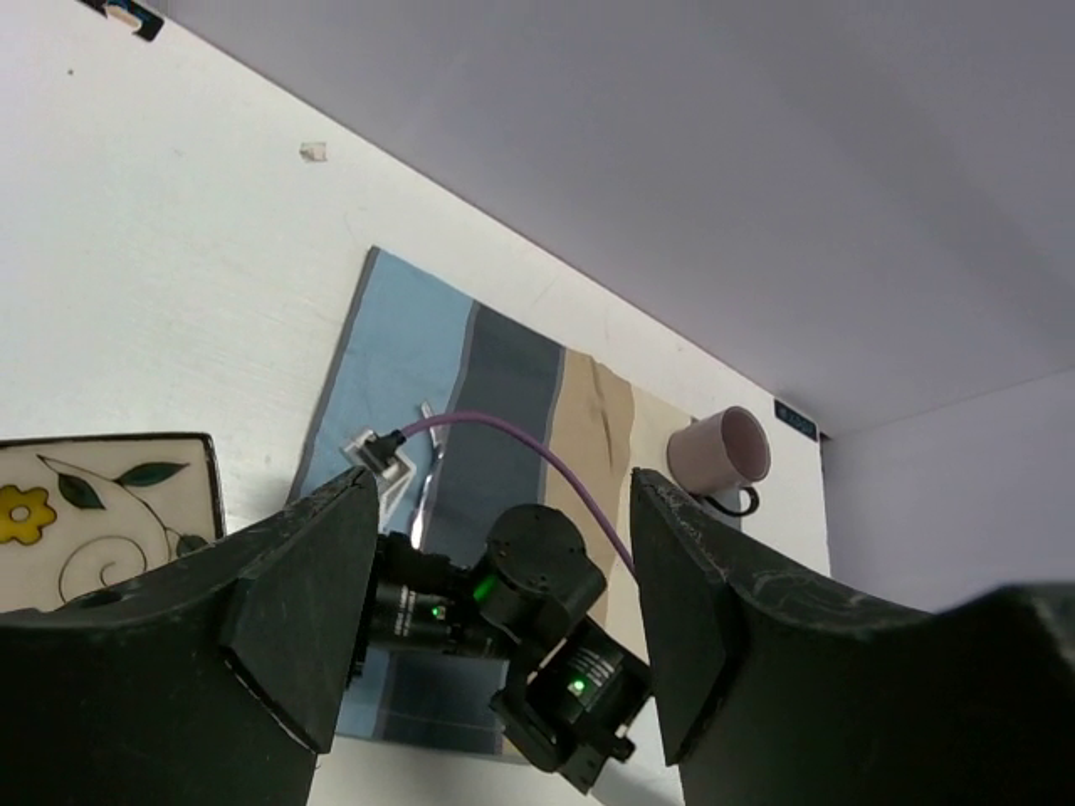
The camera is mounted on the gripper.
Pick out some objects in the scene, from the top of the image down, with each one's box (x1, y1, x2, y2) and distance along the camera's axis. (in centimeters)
striped placemat: [292, 250, 690, 754]; 61.8 cm
black electronic device: [774, 400, 820, 442]; 98.0 cm
brown mug: [667, 406, 771, 517]; 77.1 cm

